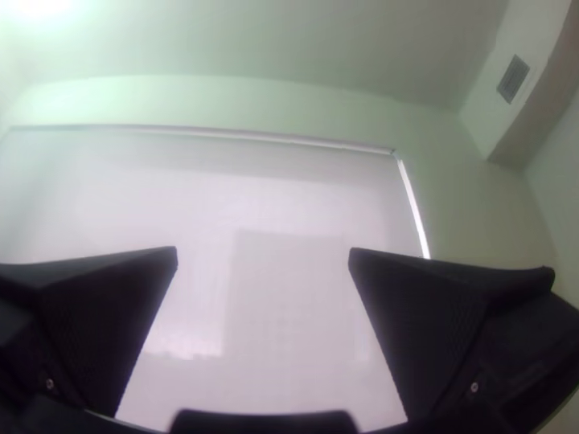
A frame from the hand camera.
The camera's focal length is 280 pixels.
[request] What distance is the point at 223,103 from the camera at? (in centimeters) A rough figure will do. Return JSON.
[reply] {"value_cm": 100}
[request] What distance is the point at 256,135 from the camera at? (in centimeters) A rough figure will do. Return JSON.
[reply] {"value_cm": 94}
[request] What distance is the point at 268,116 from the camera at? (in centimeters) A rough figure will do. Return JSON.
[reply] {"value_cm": 100}
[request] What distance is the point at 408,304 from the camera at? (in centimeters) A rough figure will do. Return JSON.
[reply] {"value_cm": 7}
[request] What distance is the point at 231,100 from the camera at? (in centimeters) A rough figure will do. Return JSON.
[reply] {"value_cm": 101}
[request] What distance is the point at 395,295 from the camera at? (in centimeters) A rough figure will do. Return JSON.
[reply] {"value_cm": 8}
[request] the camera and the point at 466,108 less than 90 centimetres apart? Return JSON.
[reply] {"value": false}
